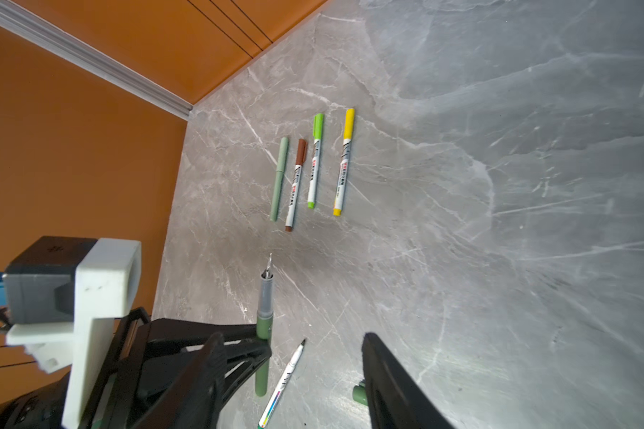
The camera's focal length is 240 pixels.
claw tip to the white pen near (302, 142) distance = 0.333 m
